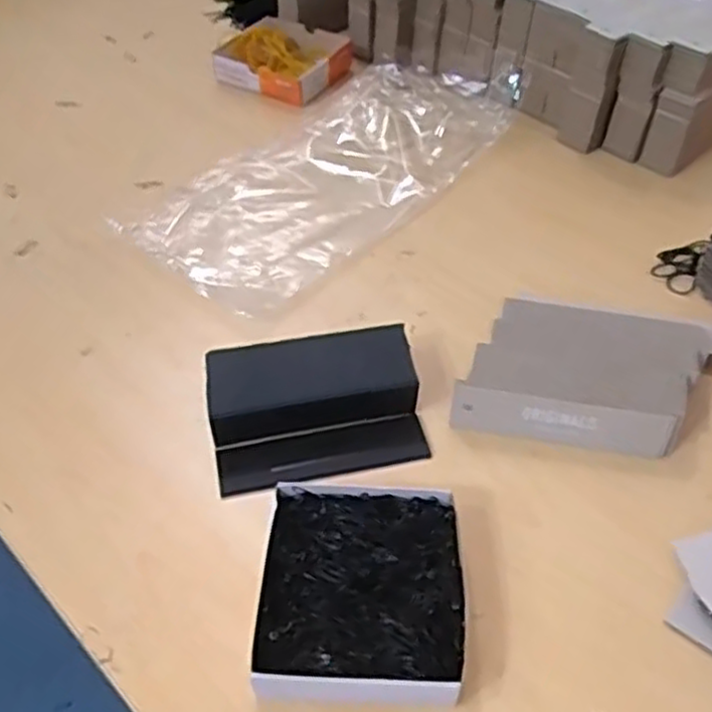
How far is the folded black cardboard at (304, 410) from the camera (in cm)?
46.0
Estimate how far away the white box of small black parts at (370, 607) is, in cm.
37.6
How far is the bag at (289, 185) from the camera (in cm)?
64.4
